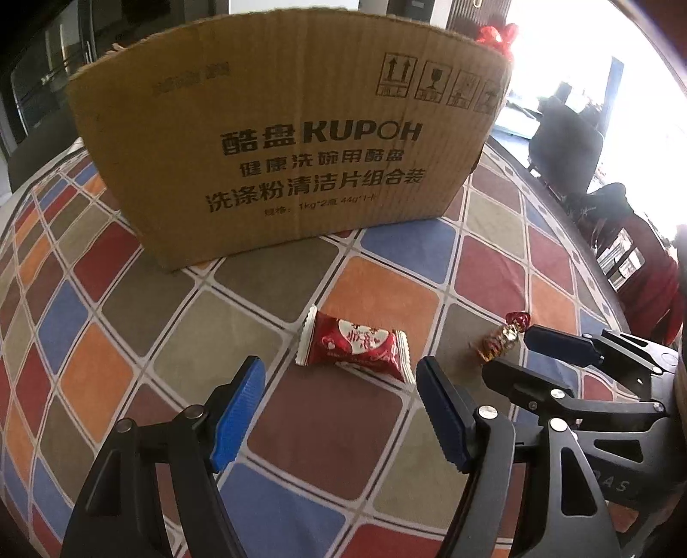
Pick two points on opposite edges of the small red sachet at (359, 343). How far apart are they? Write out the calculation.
Actual size ≈ 6.2 cm
Edges: (301, 334), (409, 352)
Apparent size = √((409 − 301)² + (352 − 334)²) = 109 px
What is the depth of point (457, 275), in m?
0.185
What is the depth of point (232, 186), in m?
0.120
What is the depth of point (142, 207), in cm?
10.5
